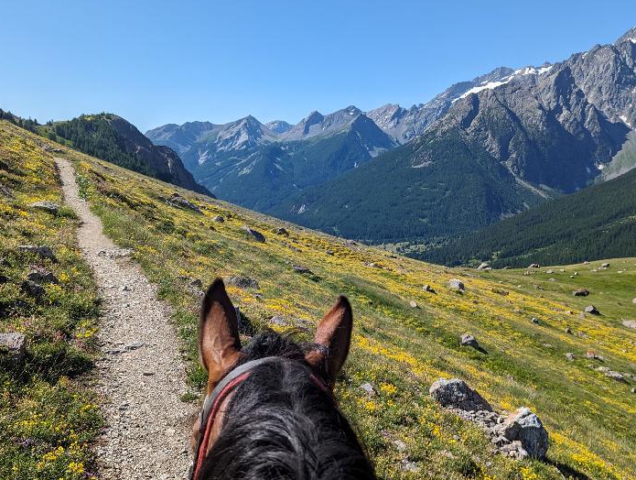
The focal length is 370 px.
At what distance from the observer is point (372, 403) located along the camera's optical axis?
36.2ft

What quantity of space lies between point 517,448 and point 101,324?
1432 cm

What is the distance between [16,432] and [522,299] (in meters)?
66.0

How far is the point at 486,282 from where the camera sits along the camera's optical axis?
74.1 m

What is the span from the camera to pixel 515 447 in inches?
448

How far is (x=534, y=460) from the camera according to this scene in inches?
435

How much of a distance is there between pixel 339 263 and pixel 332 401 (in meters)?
54.2

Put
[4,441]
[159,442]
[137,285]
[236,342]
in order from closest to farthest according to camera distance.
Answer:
[236,342], [4,441], [159,442], [137,285]

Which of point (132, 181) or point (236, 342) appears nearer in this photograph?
point (236, 342)

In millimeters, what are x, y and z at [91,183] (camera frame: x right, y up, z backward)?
(-24425, 6007, -41673)

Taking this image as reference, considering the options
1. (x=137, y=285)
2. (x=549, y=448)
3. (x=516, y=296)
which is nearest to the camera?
(x=549, y=448)

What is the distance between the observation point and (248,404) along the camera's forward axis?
7.65 ft

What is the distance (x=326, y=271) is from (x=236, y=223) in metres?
30.7

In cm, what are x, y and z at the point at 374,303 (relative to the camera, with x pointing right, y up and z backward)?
(526, -587, -3326)

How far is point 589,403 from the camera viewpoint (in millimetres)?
22656

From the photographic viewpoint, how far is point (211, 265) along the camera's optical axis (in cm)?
2618

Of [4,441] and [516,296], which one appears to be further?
[516,296]

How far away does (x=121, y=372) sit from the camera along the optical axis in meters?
10.6

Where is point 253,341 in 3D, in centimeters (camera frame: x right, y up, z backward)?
(-51, -82, -299)

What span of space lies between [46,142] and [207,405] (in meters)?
94.9

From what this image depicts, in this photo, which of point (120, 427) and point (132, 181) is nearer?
point (120, 427)

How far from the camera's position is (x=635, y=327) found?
53646 millimetres

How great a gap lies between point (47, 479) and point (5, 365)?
11.4ft
